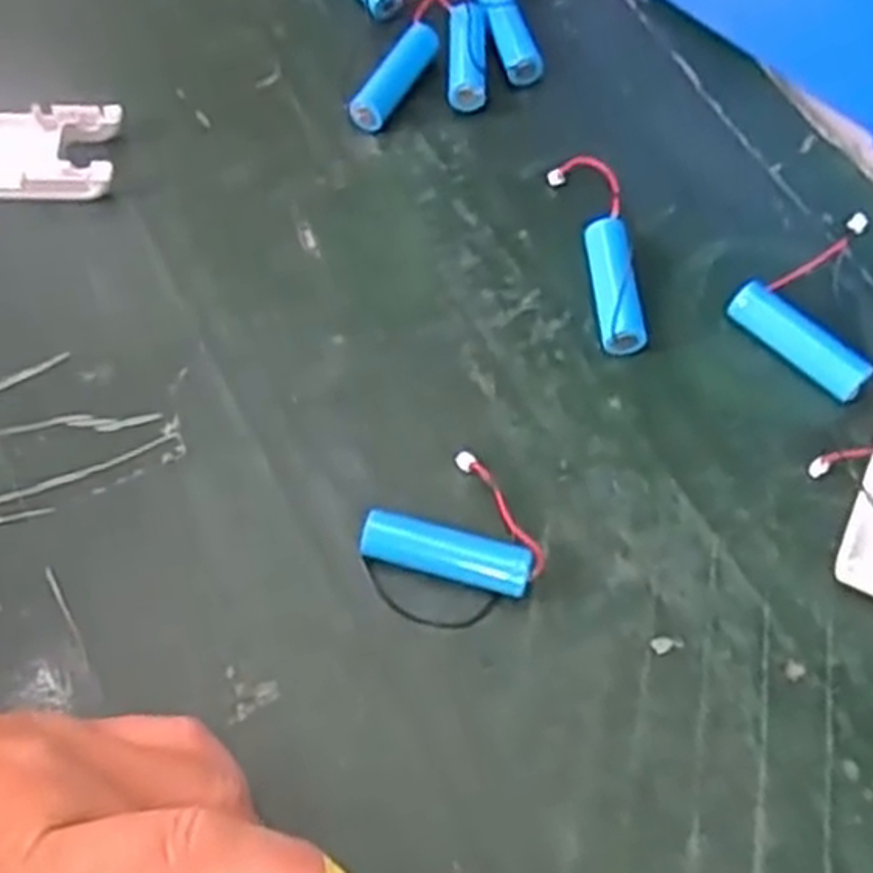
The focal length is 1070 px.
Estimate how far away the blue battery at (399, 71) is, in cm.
41.4
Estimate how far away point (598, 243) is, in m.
0.358
